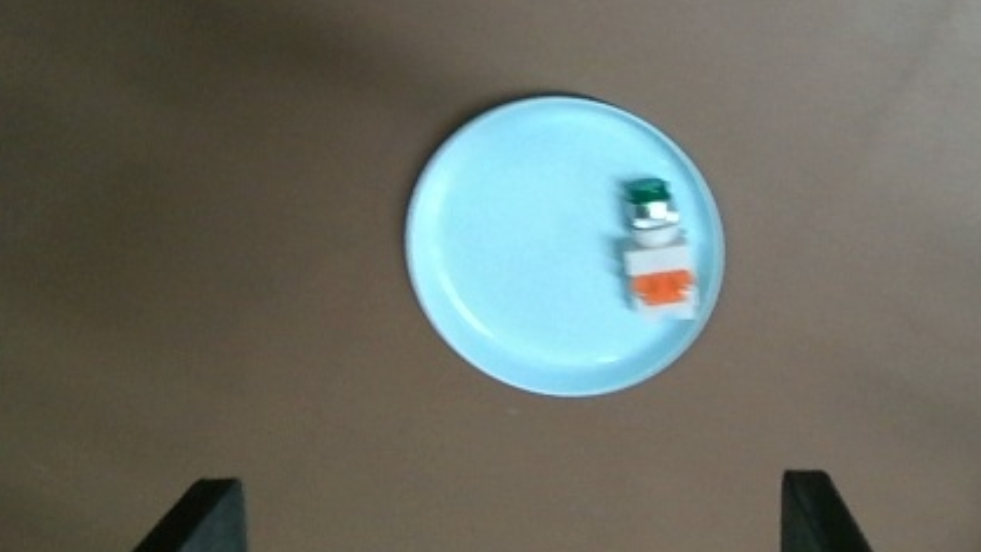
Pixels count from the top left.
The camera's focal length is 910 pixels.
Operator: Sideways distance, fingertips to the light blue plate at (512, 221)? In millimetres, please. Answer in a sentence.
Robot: Lining my fingers up with the light blue plate takes a sideways move of 29 mm left.
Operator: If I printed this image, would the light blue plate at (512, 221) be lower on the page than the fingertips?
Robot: No.
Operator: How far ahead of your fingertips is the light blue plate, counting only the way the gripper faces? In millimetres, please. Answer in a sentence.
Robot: The along-axis distance from the fingertips to the light blue plate works out to 382 mm.
